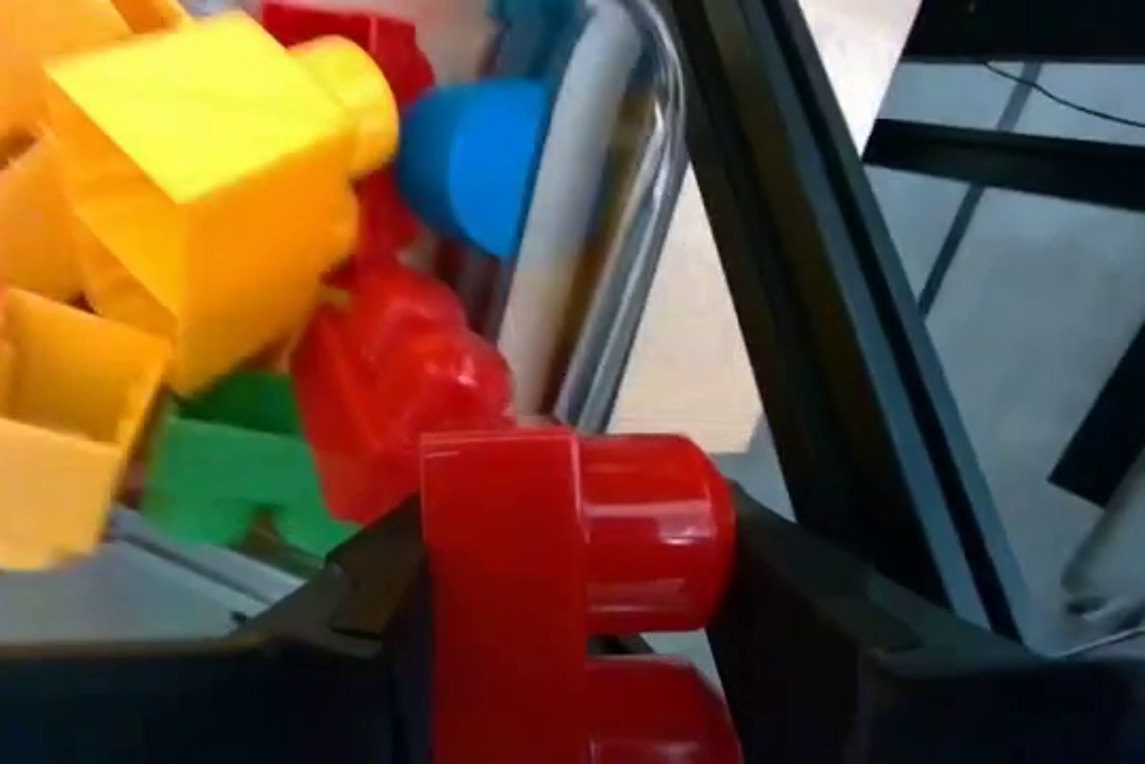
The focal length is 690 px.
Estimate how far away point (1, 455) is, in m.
0.111
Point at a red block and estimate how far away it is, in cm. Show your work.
Pixel: (401, 378)
Opposite edges: (307, 441), (463, 327)
Apparent span = √((463 - 307)² + (441 - 327)²) = 193 px
Real span ≈ 4.0 cm
Depth = focal length × real span / apparent span = 690 × 4.0 / 193 = 14.3 cm
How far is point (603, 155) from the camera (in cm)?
21.3
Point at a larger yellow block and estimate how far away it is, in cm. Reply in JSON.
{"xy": [217, 130], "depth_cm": 10.5}
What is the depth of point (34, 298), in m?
0.119
